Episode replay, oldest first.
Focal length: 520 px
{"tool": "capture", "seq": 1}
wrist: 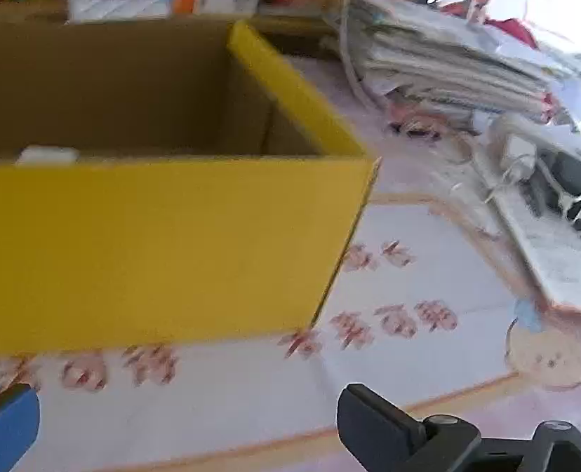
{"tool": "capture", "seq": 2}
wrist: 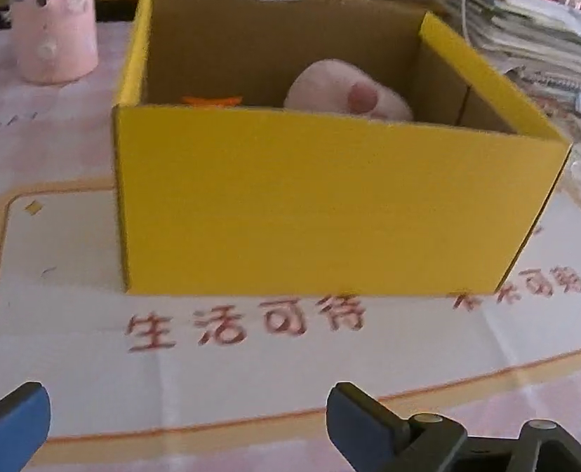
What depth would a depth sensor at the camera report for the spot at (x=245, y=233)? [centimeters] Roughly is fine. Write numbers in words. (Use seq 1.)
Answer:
Twenty-three centimetres
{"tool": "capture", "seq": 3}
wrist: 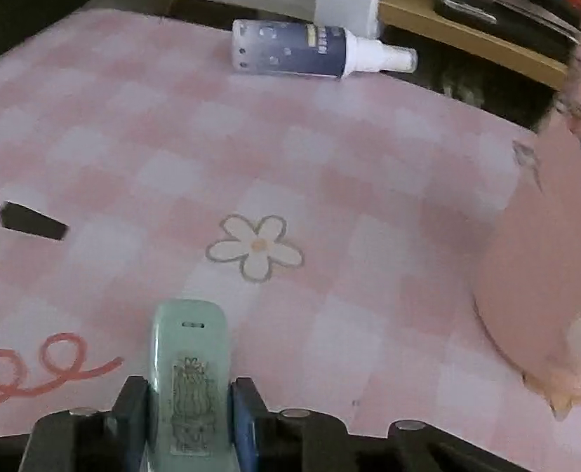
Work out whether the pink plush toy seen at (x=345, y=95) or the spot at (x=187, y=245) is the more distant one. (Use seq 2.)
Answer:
The pink plush toy seen at (x=345, y=95)
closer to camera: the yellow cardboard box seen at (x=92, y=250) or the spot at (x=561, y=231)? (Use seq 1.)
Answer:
The yellow cardboard box seen at (x=92, y=250)
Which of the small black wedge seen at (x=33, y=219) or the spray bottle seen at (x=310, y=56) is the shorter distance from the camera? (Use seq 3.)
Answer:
The small black wedge
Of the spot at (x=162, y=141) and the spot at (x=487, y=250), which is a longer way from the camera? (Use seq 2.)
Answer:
The spot at (x=487, y=250)
